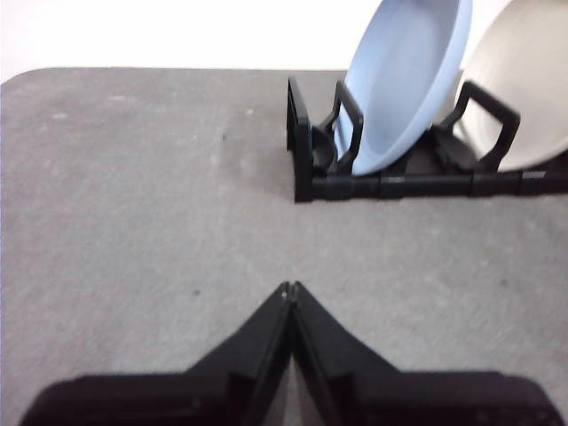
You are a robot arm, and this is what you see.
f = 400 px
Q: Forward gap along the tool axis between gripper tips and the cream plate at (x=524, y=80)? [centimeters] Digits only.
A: 32.9
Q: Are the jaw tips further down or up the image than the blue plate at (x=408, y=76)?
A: Down.
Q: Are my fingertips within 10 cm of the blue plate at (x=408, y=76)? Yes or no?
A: No.
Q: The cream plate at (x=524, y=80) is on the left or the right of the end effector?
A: right
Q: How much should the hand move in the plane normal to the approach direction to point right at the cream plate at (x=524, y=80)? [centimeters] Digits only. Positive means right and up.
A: (23.6, 5.4)
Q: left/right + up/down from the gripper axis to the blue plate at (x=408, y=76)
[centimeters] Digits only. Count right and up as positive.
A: (10.5, 5.9)
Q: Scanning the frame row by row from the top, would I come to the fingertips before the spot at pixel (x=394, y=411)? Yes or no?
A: Yes.
